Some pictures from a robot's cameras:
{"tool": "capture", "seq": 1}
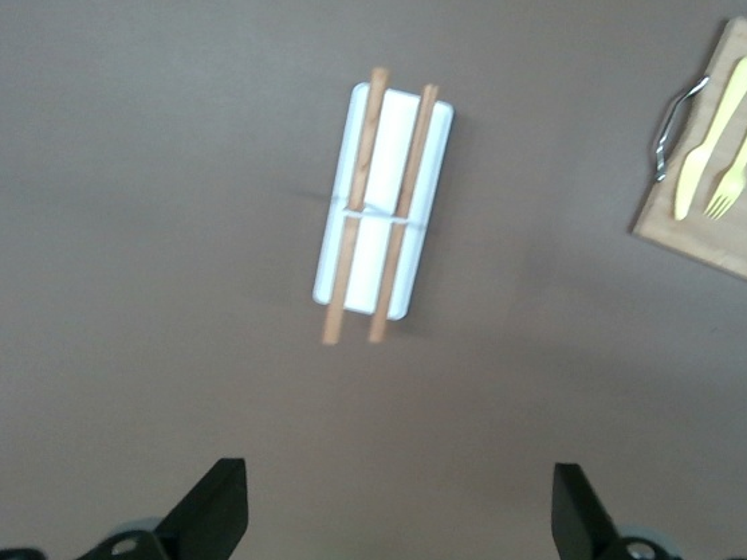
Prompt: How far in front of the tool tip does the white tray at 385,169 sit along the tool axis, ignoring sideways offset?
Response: 37.0 cm.

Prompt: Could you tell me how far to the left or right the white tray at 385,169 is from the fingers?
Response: Left: 3.8 cm.

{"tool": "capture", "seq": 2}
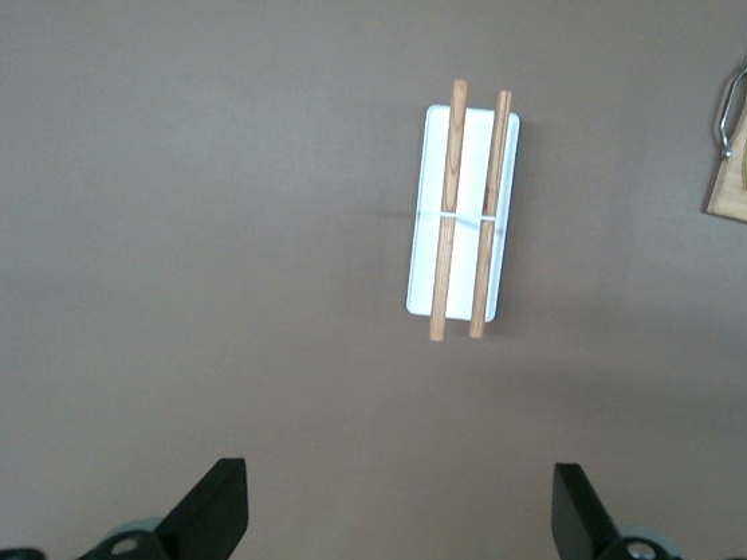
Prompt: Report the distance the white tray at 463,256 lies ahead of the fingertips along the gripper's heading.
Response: 39.6 cm.

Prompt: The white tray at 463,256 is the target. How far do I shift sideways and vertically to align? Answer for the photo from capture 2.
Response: Right: 4.1 cm; up: 6.9 cm.

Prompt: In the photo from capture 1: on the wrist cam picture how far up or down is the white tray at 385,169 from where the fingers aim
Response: Up: 15.6 cm.

